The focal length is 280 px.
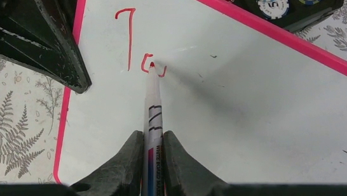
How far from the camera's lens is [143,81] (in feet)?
0.646

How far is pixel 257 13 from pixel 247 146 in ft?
0.720

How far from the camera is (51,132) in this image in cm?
36.1

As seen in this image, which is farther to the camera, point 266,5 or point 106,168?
point 266,5

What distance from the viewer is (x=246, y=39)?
15.7 centimetres

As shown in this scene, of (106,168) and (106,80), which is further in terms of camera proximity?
(106,80)

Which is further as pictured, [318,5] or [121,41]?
[318,5]

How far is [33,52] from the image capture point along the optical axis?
0.200 metres

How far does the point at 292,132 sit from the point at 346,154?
35 mm

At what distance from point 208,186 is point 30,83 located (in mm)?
368

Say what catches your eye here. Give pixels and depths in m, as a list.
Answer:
- marker (152, 120): 0.143 m

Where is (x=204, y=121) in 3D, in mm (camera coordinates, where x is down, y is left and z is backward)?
(17, -21, -198)

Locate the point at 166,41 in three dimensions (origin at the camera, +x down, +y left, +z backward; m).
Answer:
(-0.036, 0.005, -0.174)

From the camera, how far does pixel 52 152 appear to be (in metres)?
0.356

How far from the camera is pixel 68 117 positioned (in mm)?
247

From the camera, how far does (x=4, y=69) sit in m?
0.374

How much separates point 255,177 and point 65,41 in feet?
0.556

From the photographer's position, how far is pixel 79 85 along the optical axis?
21.1 centimetres
